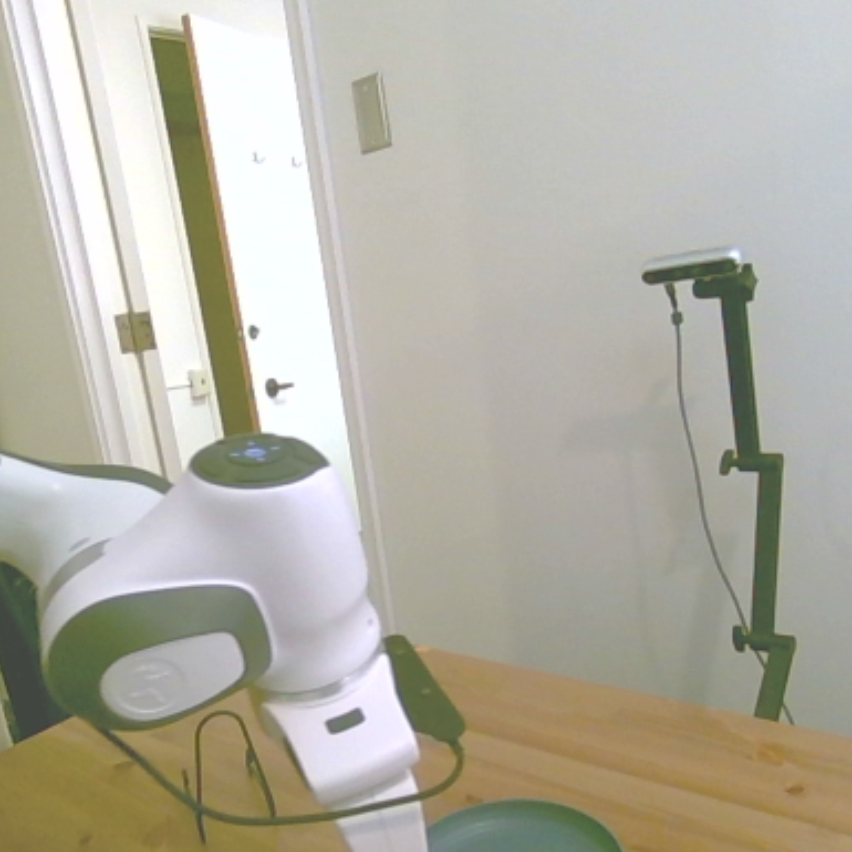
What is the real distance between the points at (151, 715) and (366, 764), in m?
0.12
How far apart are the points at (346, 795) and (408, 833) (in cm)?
4.5
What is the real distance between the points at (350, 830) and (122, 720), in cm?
13.7
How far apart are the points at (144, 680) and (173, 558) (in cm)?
6.2
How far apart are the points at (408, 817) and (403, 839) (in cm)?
1.4
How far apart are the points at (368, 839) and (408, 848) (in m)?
0.03
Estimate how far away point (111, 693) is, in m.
0.43
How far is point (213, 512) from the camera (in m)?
0.43
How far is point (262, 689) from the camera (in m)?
0.50
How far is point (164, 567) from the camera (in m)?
0.43
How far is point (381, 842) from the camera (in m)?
0.48
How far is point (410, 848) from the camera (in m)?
0.49
